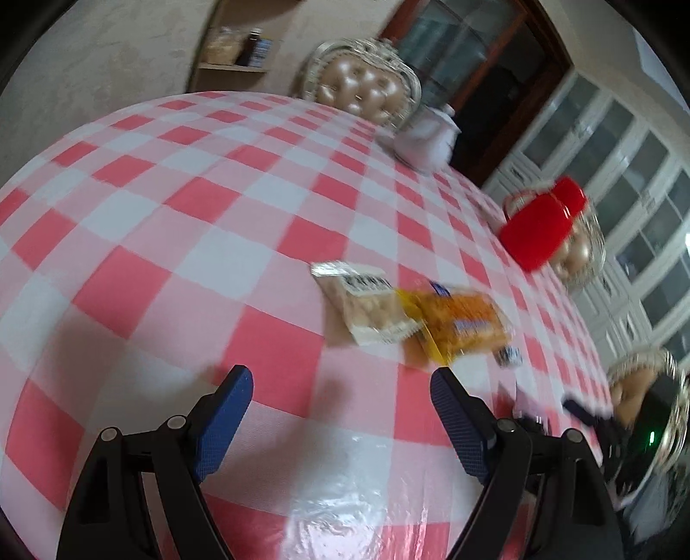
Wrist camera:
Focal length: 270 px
farther-by pixel 235,87 vs the counter at 345,486: 23.4 inches
farther-by pixel 168,108 vs pixel 296,431: 6.1 inches
farther-by pixel 374,290 vs pixel 252,310: 1.1 inches
farther-by pixel 493,94 vs pixel 277,419: 52.9 inches
real distance pixel 374,290 to the counter at 345,486: 5.0 inches
